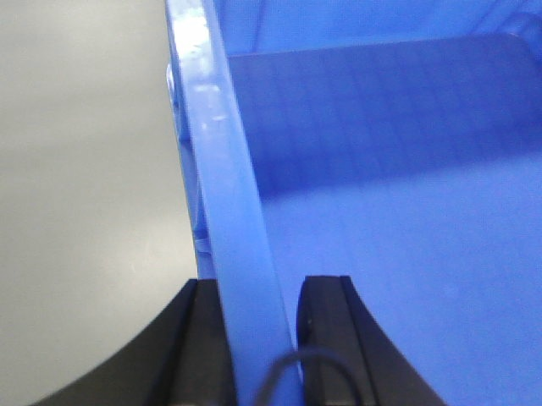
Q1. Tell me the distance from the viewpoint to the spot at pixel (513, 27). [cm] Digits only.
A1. 38.7

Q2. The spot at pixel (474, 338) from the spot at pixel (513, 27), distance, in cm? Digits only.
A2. 28.6

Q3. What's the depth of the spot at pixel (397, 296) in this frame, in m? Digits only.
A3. 0.280

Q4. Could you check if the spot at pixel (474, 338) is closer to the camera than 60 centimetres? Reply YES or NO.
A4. YES.

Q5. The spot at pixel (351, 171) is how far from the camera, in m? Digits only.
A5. 0.302

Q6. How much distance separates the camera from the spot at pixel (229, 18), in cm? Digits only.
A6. 29.4

